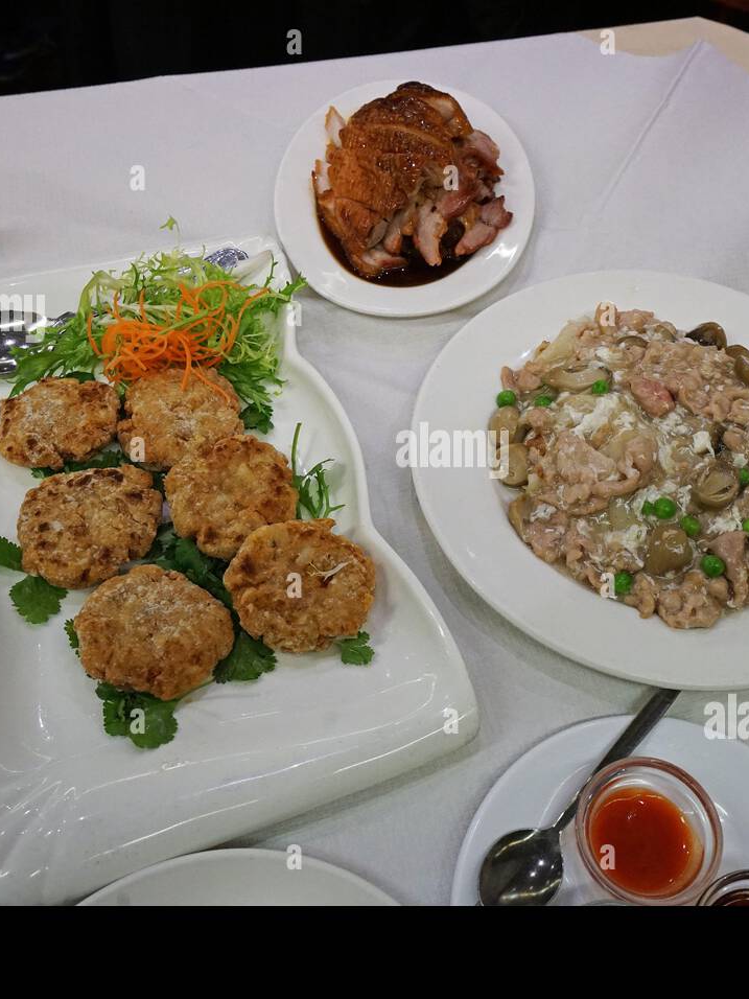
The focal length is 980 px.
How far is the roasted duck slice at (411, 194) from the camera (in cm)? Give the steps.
Edge pixels: (410, 81), (410, 281)
True size: about 12.7 cm
Apparent size = 281 - 81 = 200 px
Depth = focal length * true size / apparent size = 980 * 12.7 / 200 = 62.2 cm
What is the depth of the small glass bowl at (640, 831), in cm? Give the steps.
Edge pixels: (574, 831), (722, 831)
True size: about 6.2 cm
Apparent size = 722 - 574 = 148 px
Depth = focal length * true size / apparent size = 980 * 6.2 / 148 = 41.1 cm
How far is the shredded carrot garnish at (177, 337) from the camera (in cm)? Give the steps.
Edge pixels: (88, 326), (268, 294)
True size: about 10.1 cm
Apparent size = sqrt((268 - 88)^2 + (326 - 294)^2) = 183 px
Depth = focal length * true size / apparent size = 980 * 10.1 / 183 = 54.1 cm
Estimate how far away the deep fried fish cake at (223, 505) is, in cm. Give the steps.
Edge pixels: (173, 528), (285, 456)
True size: about 6.7 cm
Apparent size = sqrt((285 - 173)^2 + (528 - 456)^2) = 133 px
Depth = focal length * true size / apparent size = 980 * 6.7 / 133 = 49.4 cm
